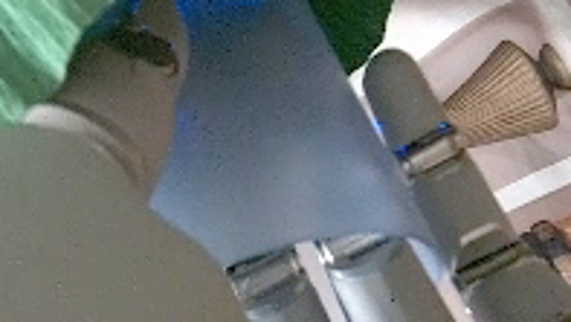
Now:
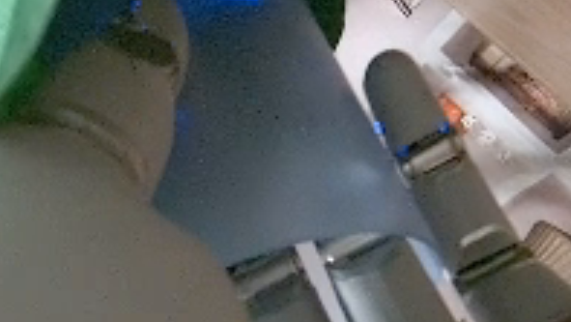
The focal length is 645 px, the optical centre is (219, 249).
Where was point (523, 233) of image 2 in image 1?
[488, 50]
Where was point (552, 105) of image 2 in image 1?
out of view
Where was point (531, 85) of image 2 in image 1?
out of view
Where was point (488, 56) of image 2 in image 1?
out of view
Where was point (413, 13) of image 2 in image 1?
out of view
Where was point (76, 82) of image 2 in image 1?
on the gripper
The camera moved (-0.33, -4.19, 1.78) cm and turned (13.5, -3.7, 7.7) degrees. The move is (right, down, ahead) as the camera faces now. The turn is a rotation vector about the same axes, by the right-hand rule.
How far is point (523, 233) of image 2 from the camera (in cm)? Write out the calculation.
In image 1: (488, 50)
Lens distortion: small, but non-square pixels can throw off triangulation
Depth by eye ≈ 50.8 cm
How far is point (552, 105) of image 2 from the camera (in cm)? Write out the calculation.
In image 1: out of view, so can't triangulate
Depth by eye ≈ 54.0 cm
